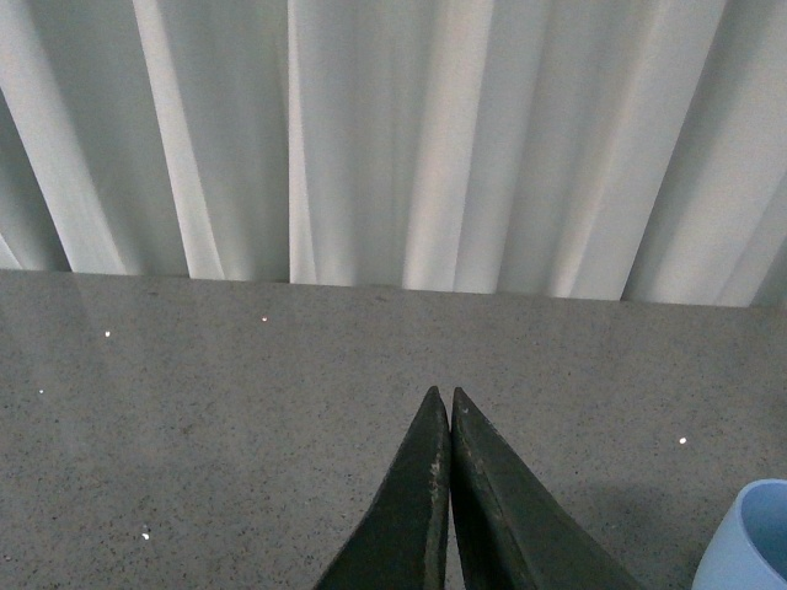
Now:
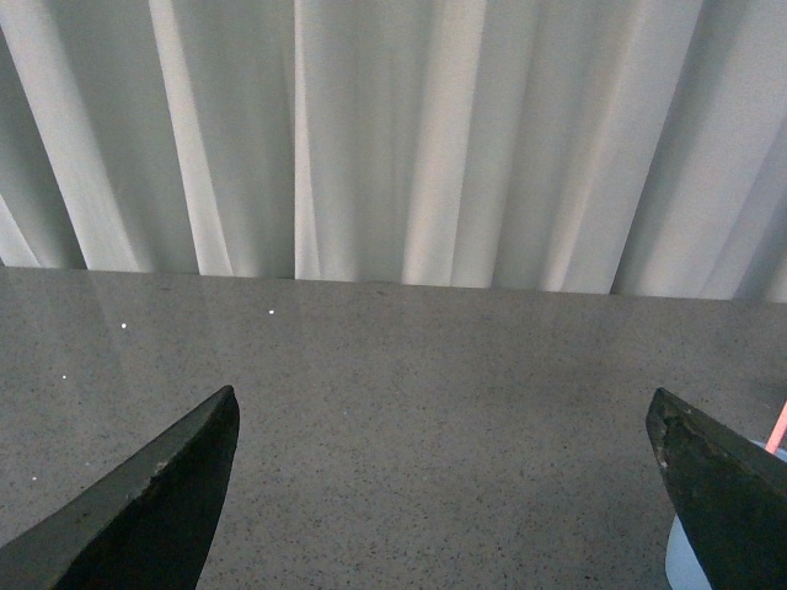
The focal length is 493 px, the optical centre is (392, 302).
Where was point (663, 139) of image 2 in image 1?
[681, 139]
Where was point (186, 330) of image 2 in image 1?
[173, 338]
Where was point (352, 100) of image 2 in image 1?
[350, 95]
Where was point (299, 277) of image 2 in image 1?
[294, 281]
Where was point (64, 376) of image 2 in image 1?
[41, 390]
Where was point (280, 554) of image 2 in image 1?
out of view
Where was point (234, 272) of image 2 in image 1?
[225, 275]
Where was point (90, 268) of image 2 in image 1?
[74, 270]
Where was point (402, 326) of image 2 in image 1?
[402, 335]
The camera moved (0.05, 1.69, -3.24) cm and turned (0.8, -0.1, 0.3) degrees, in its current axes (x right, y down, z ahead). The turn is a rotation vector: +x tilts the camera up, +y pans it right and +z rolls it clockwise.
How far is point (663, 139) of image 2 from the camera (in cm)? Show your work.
Match in image 1: (681, 139)
Lens distortion: small
Without the rotation = (681, 139) rotated by (-0.8, 0.1, -0.3) degrees = (680, 145)
Parallax in x = 680 - 663 = 17 px
Pixels from centre = 680 - 392 = 288 px
Depth = (focal length * move right - pixels from centre * move ahead) / parallax = (493 * 0.05 - 288 * (-3.24)) / 17 = (24.65 - (-933.12)) / 17 = 957.77 / 17 = 56.3 cm
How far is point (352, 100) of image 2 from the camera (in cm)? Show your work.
Match in image 1: (350, 95)
Lens distortion: small
Without the rotation = (350, 95) rotated by (-0.8, 0.1, -0.3) degrees = (350, 103)
Parallax in y = 103 - 100 = 3 px, too small to triangulate
Estimated depth ~ 55.3 cm
